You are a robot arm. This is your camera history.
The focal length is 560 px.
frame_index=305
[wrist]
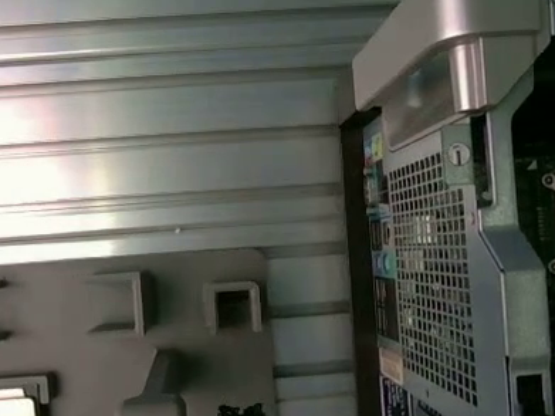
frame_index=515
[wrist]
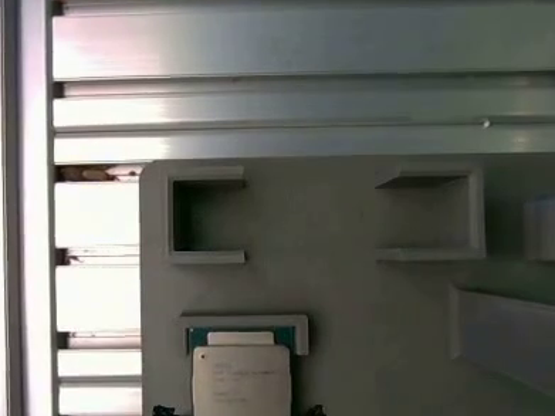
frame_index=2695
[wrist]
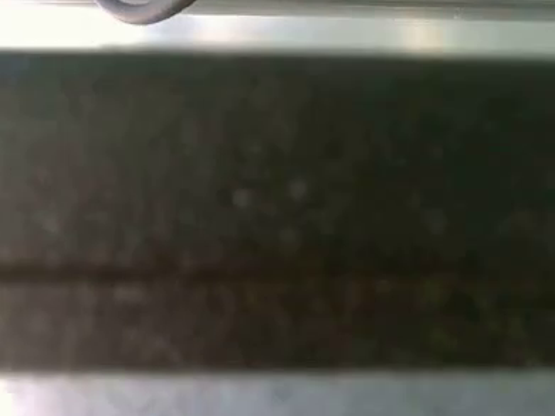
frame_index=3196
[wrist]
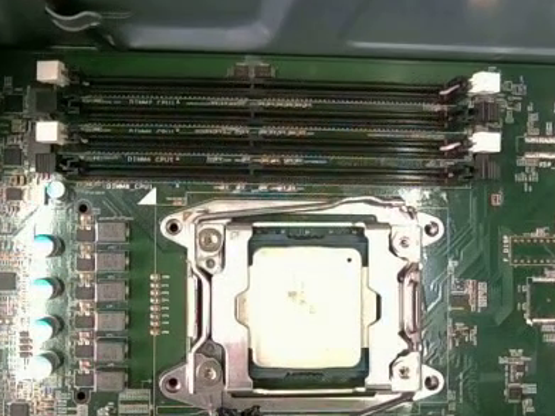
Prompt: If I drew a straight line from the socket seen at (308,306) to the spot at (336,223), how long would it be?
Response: 31 millimetres.

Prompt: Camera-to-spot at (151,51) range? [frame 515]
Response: 267 millimetres.

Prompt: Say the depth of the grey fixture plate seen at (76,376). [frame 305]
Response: 346 millimetres.

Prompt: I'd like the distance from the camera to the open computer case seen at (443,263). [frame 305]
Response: 266 millimetres.

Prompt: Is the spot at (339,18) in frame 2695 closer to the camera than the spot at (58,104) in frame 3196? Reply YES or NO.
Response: NO.

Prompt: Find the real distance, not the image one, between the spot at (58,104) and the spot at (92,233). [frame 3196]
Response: 46 millimetres.

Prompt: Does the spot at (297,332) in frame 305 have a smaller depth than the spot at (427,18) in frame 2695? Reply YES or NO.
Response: NO.

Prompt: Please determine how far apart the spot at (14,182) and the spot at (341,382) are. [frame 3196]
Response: 137 millimetres.

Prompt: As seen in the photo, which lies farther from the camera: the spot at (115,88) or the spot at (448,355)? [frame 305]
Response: The spot at (115,88).

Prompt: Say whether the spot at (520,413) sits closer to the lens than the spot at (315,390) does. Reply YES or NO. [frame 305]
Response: YES.

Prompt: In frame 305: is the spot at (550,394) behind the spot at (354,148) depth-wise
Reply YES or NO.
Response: NO.

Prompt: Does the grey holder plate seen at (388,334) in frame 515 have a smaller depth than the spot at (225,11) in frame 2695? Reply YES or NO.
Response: NO.

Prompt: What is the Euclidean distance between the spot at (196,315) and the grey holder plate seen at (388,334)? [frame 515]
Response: 88 millimetres.

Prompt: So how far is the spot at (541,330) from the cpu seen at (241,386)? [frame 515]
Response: 118 millimetres.

